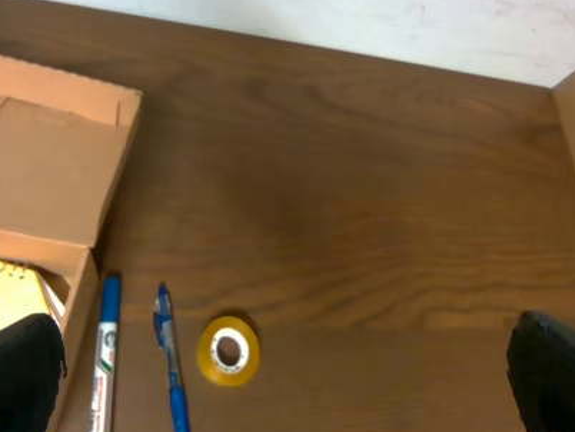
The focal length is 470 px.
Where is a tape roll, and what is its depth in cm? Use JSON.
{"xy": [226, 368], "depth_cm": 40.0}
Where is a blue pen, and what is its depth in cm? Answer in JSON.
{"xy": [163, 325], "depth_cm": 41.0}
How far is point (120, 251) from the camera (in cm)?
43.1
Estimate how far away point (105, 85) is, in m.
0.384
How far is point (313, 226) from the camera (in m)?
0.495
